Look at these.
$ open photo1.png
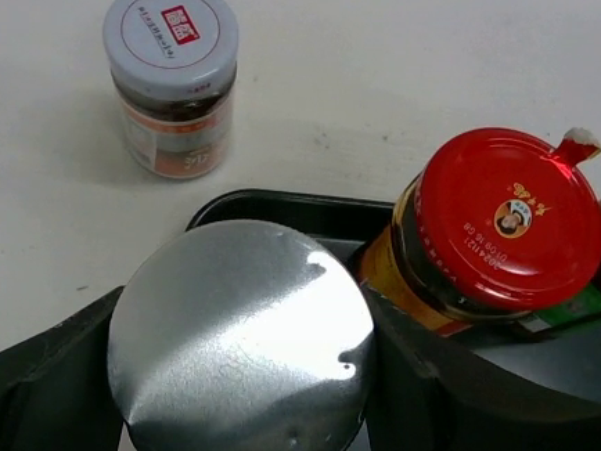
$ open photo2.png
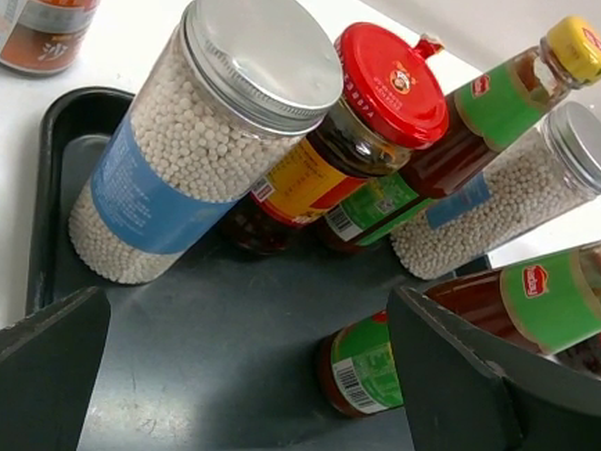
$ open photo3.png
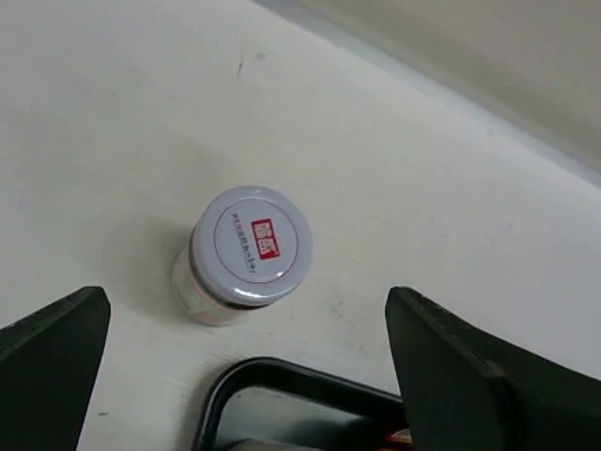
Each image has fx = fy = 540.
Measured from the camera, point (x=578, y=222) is 49.3 centimetres away.
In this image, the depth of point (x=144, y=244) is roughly 34.6 centimetres.
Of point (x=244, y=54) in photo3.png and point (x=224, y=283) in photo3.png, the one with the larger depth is point (x=244, y=54) in photo3.png.
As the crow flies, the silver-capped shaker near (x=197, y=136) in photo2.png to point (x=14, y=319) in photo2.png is 12.7 centimetres.
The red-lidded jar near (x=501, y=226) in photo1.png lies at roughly 18.4 centimetres from the camera.
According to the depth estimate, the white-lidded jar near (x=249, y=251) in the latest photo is 26.9 centimetres from the camera.
